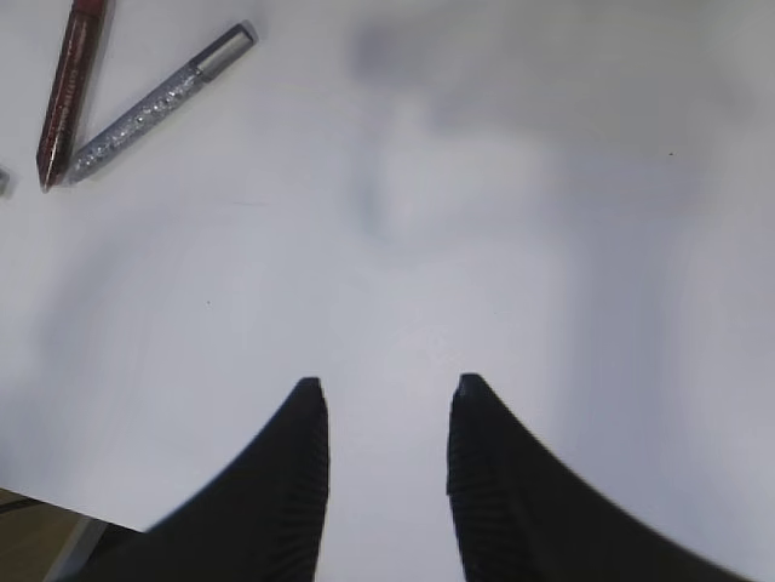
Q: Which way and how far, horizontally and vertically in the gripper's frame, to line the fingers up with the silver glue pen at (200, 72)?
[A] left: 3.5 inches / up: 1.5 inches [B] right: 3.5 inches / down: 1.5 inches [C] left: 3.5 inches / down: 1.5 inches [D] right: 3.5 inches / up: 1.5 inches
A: A
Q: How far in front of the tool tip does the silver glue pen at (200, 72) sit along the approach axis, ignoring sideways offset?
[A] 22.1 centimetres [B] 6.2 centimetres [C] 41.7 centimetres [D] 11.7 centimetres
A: A
